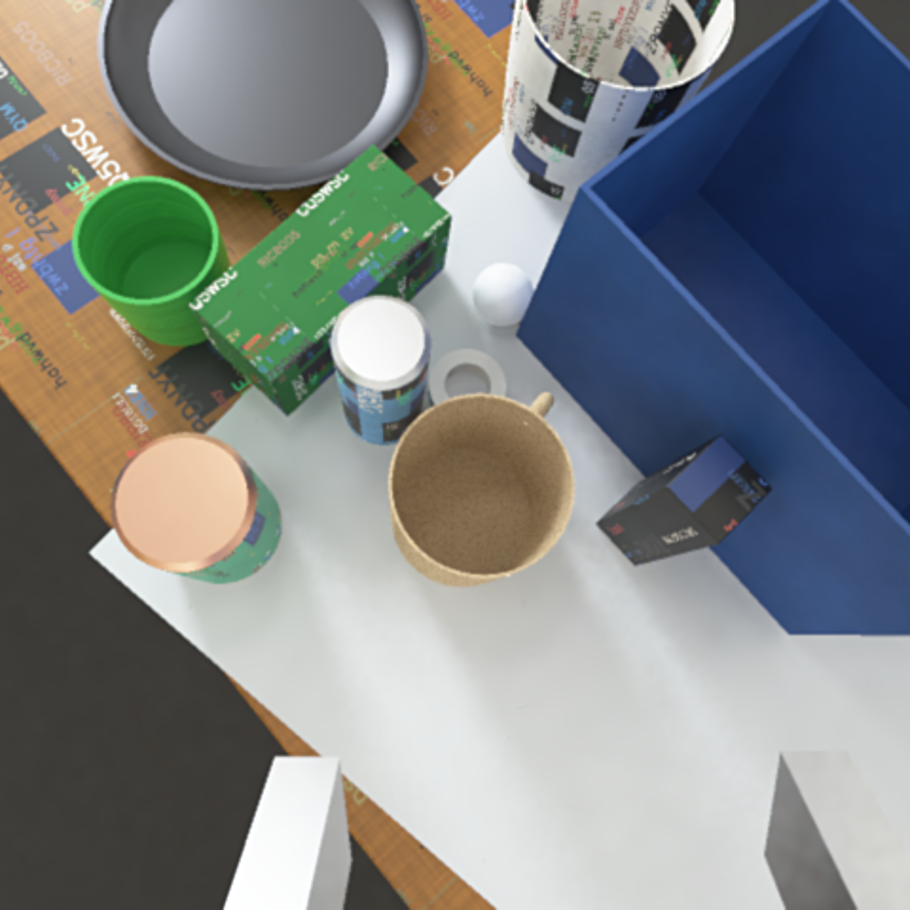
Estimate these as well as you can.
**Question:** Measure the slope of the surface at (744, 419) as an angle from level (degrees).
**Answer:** 90

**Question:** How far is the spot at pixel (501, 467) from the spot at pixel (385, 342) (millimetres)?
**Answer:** 158

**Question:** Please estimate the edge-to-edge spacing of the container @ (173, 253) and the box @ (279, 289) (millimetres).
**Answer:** 4

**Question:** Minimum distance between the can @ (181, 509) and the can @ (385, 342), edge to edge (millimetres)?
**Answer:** 67

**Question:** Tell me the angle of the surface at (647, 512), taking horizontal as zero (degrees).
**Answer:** 90

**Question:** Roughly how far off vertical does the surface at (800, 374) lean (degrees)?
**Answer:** 90

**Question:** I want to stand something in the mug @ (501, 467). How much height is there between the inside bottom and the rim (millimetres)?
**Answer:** 117

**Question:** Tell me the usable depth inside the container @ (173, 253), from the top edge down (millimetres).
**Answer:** 70

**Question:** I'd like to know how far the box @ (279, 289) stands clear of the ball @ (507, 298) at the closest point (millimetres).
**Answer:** 28

